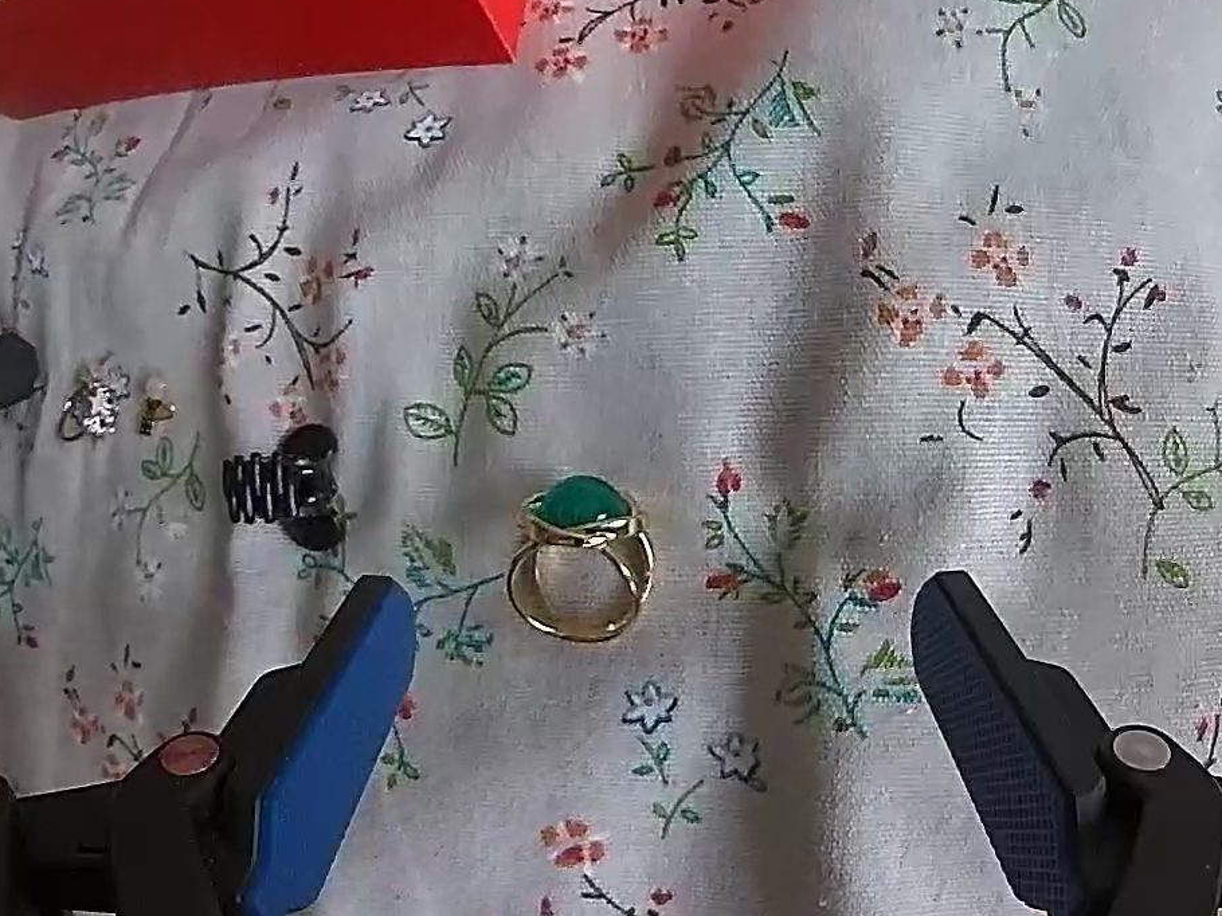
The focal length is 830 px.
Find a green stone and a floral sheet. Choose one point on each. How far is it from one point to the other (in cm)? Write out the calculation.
Green stone: at (583, 501), depth: about 14.0 cm
Floral sheet: at (1113, 106), depth: about 13.9 cm
Offset in the image plane: about 12.5 cm
Depth offset = 14.0 - 13.9 = 0.1 cm
Total distance = sqrt(offset in the image plane^2 + depth offset^2) = sqrt(12.5^2 + 0.1^2) = 12.5 cm
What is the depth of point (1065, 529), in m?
0.129
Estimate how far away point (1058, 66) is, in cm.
14.2
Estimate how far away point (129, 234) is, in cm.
17.3
